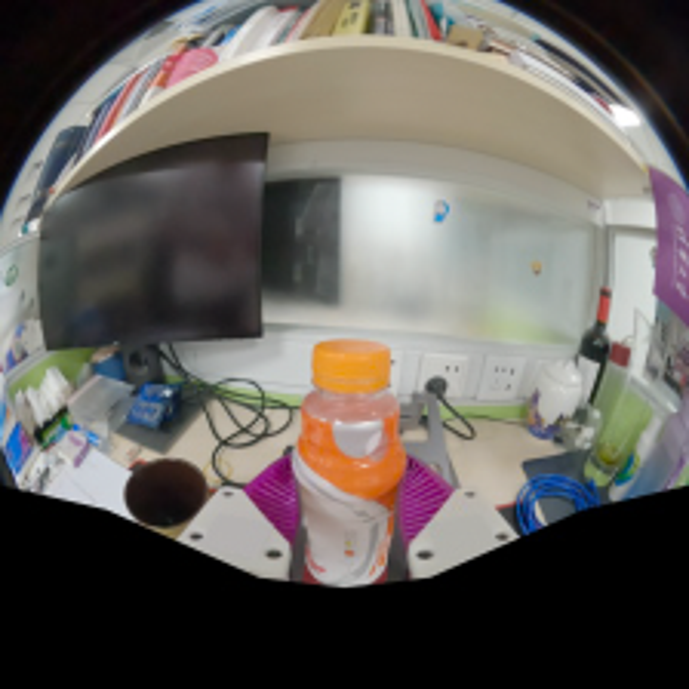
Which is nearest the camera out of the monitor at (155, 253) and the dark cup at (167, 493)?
dark cup

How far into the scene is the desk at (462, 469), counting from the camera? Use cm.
33.6

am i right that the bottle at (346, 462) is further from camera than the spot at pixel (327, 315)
no

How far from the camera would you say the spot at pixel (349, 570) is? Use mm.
110

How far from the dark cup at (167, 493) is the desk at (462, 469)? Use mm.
384

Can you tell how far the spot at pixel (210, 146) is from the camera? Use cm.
27.0

